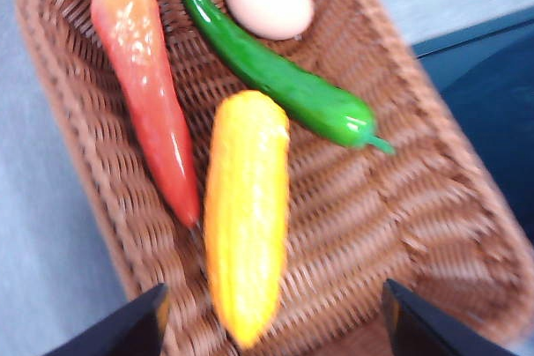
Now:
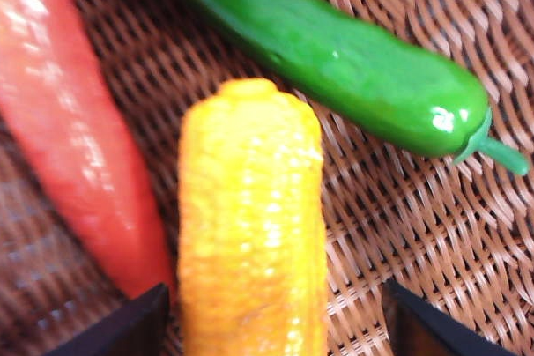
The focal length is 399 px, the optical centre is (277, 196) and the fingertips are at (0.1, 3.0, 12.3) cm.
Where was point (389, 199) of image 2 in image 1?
[327, 177]
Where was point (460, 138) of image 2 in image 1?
[360, 135]
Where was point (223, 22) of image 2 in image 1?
[239, 68]
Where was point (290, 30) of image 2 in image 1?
[274, 75]
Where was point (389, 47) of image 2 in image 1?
[324, 86]
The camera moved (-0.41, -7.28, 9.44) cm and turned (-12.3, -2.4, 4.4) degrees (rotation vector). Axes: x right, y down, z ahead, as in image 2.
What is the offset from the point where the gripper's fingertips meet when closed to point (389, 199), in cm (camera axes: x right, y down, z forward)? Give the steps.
Match in image 1: (327, 177)
Lens distortion: small
With the camera's turn undone = (327, 177) rotated by (12.3, 2.4, -4.4) degrees = (341, 84)
Parallax in y = 84 − 199 = -115 px
Pixels from centre = 84 − 196 = -112 px
Depth = (focal length × move down − pixels from centre × move ahead) / parallax = (399 × (-7.28) − (-112) × 9.44) / (-115) = (-2904.72 − (-1057.28)) / (-115) = -1847.44 / (-115) = 16.1 cm
Right of the camera = (x − centre x) × depth / focal length = (389 − 277) × 16.1 / 399 = 4.5 cm
Down from the camera = (y − centre y) × depth / focal length = (199 − 196) × 16.1 / 399 = 0.1 cm
Offset = (right, down, depth) − fingertips = (4.5, 0.1, 16.1) − (0.1, 3.0, 12.3) = (4.4, -2.9, 3.8) cm
Between the fingers? no
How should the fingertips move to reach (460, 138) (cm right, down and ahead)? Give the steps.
Match in image 1: (360, 135)
Lens distortion: small
With the camera's turn undone = (360, 135) rotated by (12.3, 2.4, -4.4) degrees = (375, 34)
Parallax in y = 34 − 138 = -104 px
Pixels from centre = 34 − 196 = -162 px
Depth = (focal length × move down − pixels from centre × move ahead) / parallax = (399 × (-7.28) − (-162) × 9.44) / (-104) = (-2904.72 − (-1529.28)) / (-104) = -1375.44 / (-104) = 13.2 cm
Right of the camera = (x − centre x) × depth / focal length = (460 − 277) × 13.2 / 399 = 6.1 cm
Down from the camera = (y − centre y) × depth / focal length = (138 − 196) × 13.2 / 399 = -1.9 cm
Offset = (right, down, depth) − fingertips = (6.1, -1.9, 13.2) − (0.1, 3.0, 12.3) = (6.0, -4.9, 0.9) cm
Between the fingers? no
